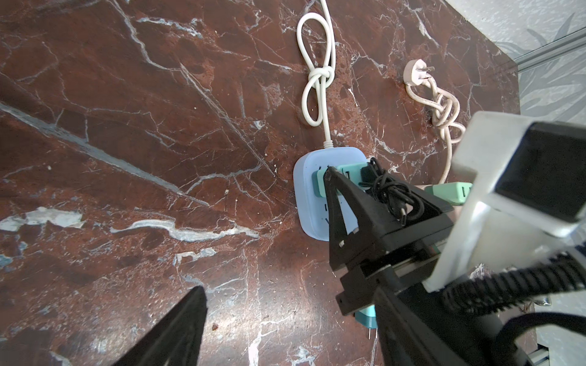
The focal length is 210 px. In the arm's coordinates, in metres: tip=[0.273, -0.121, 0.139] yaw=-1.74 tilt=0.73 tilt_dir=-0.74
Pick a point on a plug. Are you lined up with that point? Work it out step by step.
Plug: pixel (416, 70)
Spot straight below the gripper: (233, 251)
Gap right in the picture ≈ 0.266 m
Gap up in the picture ≈ 0.243 m
Picture right, in the arm's axes = (cos(yaw), sin(yaw)) = (cos(-1.74), sin(-1.74)) = (-0.168, -0.986)
Picture up, in the arm's axes = (-sin(yaw), cos(yaw)) = (0.986, -0.168)
Move = gap right · picture right + gap up · picture up = 0.266 · (-0.168, -0.986) + 0.243 · (0.986, -0.168) = (0.195, -0.303) m
New position = tip + move = (0.273, -0.121) + (0.195, -0.303) = (0.468, -0.424) m
Distance to move = √(0.195² + (-0.303)²) = 0.360 m
Lined up (within 0.02 m)? 0.360 ≥ 0.02, so no
